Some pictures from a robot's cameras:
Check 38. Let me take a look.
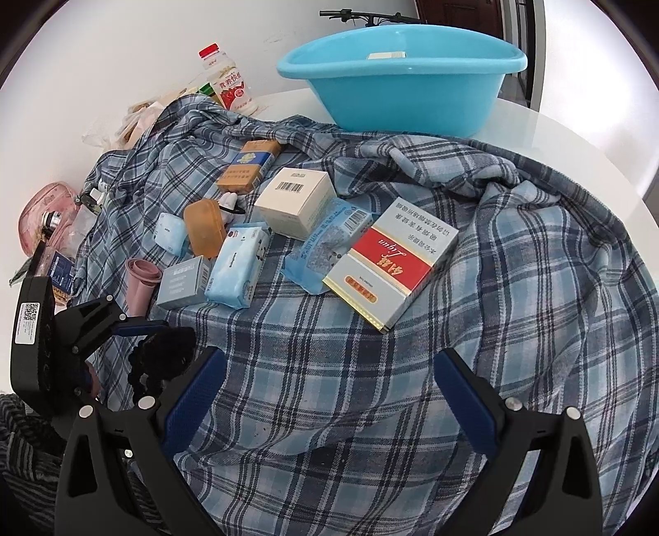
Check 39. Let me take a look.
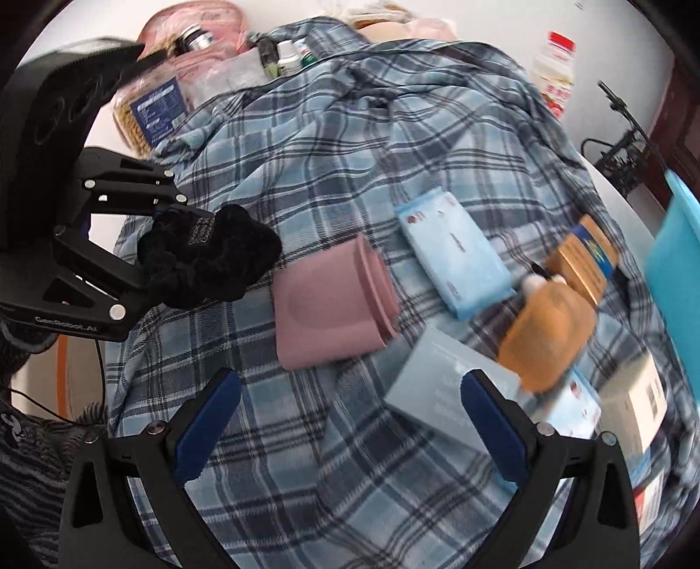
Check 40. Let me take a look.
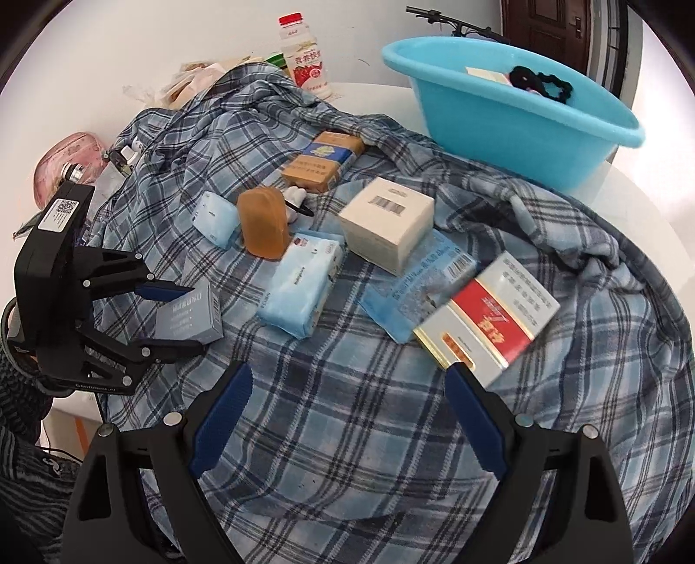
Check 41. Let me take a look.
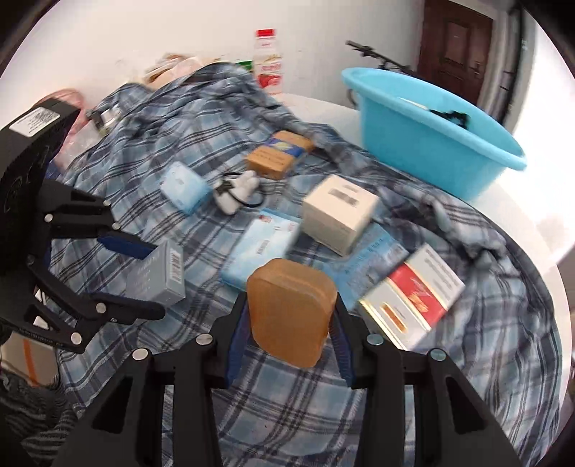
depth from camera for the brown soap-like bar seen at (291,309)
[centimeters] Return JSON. {"value_cm": 9.1}
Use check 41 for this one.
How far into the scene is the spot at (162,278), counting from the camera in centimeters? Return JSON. {"value_cm": 13.4}
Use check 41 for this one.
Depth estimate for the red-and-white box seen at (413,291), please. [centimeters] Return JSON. {"value_cm": 14.8}
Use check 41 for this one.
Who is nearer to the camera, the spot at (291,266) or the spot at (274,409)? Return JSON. {"value": "spot at (291,266)"}
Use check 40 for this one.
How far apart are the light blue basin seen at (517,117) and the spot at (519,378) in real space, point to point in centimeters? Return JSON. {"value_cm": 17.9}
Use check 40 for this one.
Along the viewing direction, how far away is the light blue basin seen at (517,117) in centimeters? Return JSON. {"value_cm": 13.1}
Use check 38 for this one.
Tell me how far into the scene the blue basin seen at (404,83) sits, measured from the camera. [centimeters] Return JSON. {"value_cm": 15.5}
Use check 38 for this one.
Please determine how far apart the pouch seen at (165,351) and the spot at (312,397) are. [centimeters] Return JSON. {"value_cm": 14.0}
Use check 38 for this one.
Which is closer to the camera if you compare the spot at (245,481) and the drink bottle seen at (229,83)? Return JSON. {"value": "spot at (245,481)"}
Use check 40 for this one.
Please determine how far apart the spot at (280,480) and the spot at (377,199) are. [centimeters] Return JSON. {"value_cm": 20.7}
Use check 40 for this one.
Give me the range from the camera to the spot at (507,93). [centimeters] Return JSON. {"value_cm": 11.0}
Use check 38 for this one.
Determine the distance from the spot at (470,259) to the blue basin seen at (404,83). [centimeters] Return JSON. {"value_cm": 15.0}
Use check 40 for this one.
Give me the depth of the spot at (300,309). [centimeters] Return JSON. {"value_cm": 17.8}
